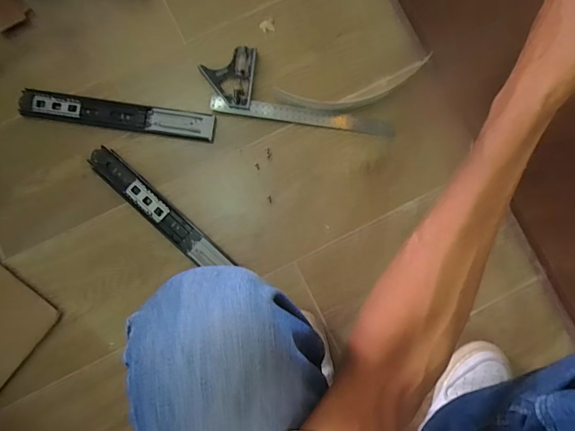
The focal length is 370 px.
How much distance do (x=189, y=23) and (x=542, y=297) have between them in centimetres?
72.2

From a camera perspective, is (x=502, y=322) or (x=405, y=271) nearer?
(x=405, y=271)

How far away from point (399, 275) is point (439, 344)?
56 mm

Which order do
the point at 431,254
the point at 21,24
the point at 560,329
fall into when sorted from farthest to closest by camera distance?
the point at 21,24 → the point at 560,329 → the point at 431,254

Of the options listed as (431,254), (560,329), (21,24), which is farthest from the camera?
(21,24)

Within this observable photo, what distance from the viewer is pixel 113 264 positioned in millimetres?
580

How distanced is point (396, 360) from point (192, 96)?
51.5cm

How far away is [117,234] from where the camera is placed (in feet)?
1.908

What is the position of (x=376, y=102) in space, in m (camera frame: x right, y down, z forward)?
(0.147, -0.187, 0.607)

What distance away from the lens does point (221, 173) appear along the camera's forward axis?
1.950ft

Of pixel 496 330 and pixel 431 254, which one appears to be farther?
pixel 496 330

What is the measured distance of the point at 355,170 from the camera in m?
0.603

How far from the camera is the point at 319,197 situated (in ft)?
1.956

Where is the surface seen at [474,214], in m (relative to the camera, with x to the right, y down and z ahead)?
(0.129, -0.001, 0.251)

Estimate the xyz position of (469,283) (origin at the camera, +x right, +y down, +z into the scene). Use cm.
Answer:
(13.0, 4.9, 26.2)

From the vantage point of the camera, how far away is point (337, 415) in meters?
0.229

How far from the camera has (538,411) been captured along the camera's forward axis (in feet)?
0.816

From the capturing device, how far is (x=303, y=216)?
1.939 ft

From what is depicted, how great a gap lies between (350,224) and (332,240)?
0.039 metres

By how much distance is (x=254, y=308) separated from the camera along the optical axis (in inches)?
8.07

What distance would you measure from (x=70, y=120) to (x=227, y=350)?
574 mm

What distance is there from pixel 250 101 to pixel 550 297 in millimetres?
558

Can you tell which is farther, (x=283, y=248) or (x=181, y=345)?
(x=283, y=248)
